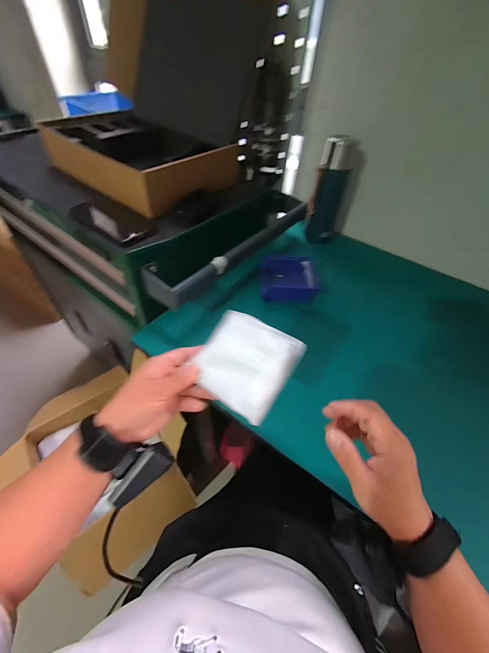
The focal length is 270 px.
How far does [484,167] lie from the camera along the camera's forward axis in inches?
20.46

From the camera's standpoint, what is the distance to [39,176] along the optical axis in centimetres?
61.9

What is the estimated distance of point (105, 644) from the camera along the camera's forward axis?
0.163m

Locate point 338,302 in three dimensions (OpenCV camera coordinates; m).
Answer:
(0.257, -0.067, 0.752)

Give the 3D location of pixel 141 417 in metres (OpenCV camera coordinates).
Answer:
(-0.106, 0.094, 0.284)

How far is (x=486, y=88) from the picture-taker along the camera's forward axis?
0.512 m

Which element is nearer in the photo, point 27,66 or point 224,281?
point 224,281

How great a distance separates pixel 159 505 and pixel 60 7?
67.27 inches

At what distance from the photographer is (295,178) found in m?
0.743

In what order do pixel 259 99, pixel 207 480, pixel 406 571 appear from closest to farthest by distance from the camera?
pixel 406 571 → pixel 259 99 → pixel 207 480

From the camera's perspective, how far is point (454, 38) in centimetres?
53.9

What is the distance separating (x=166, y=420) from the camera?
0.311 metres

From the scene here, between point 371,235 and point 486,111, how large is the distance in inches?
11.58

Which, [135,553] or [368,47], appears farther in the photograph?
[368,47]

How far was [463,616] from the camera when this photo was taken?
0.689ft

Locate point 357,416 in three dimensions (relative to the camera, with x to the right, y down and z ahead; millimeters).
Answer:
(105, 84, 255)

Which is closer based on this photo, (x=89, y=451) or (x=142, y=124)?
(x=89, y=451)

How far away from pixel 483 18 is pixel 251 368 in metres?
0.773

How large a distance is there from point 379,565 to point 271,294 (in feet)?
1.381

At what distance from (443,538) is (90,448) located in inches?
12.68

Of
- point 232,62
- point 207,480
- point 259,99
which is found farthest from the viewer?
point 207,480

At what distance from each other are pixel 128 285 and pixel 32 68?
1.198 meters

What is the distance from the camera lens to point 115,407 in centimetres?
28.1
